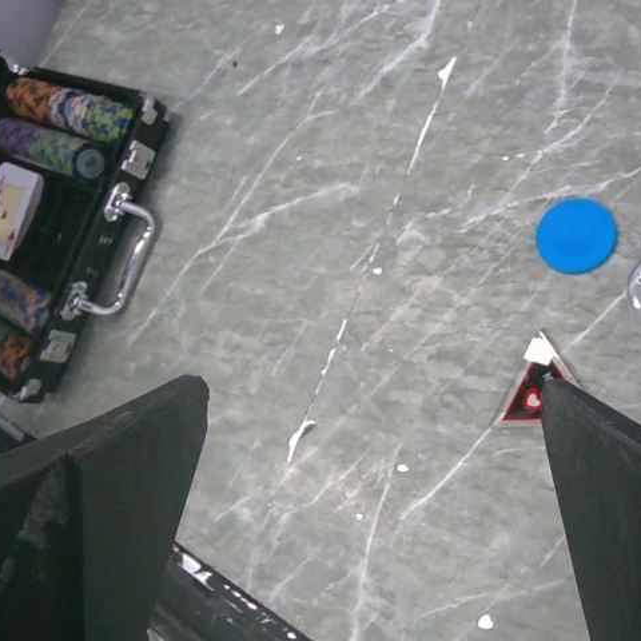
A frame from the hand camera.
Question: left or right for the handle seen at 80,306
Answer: My answer: left.

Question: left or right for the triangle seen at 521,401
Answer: My answer: right.

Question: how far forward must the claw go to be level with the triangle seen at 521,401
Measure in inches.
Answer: The triangle seen at 521,401 is 4.6 in ahead.

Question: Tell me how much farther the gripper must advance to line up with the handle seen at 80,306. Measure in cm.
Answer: About 25.2 cm along the axis.

